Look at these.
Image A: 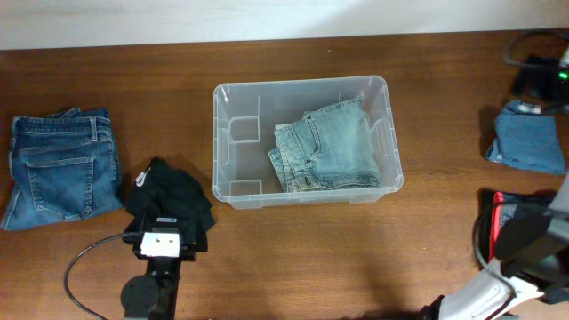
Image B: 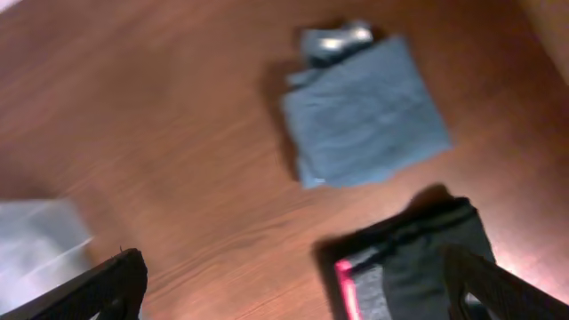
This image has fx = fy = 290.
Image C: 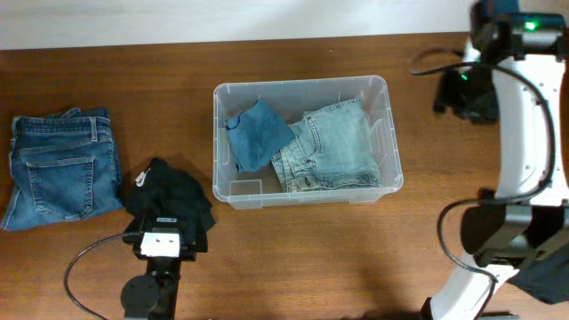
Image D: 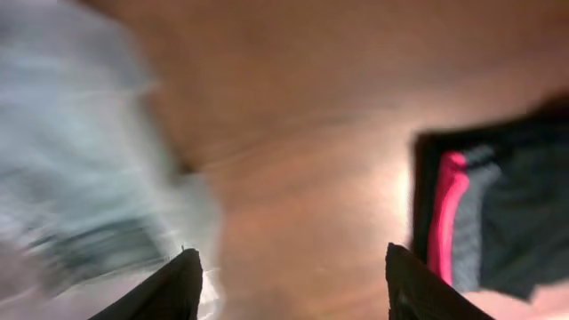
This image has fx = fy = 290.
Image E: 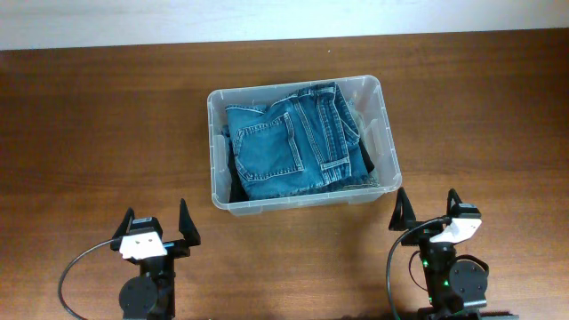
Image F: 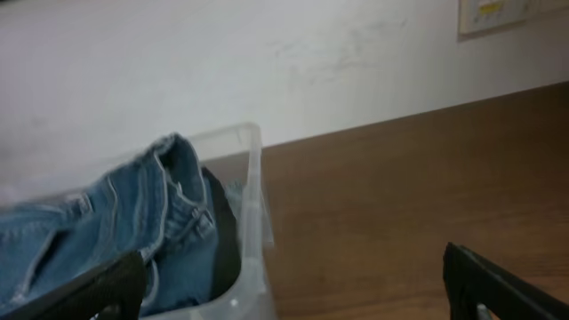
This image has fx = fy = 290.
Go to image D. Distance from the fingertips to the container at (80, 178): 32.7cm.
